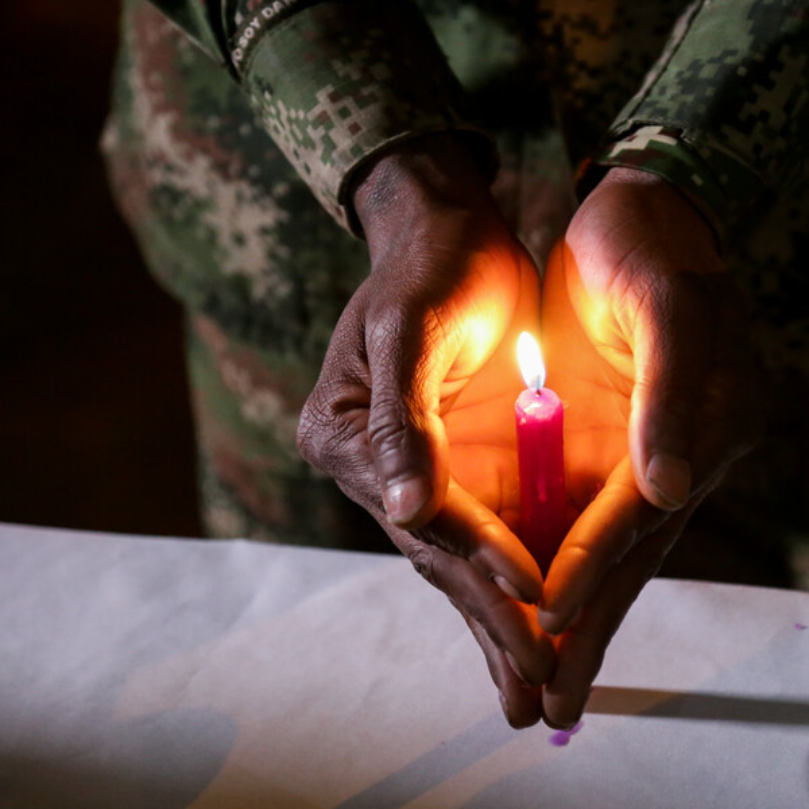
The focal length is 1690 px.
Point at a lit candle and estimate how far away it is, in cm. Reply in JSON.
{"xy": [538, 459], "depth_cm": 59.6}
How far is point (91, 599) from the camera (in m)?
0.722
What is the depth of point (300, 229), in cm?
84.1
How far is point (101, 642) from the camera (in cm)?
69.6
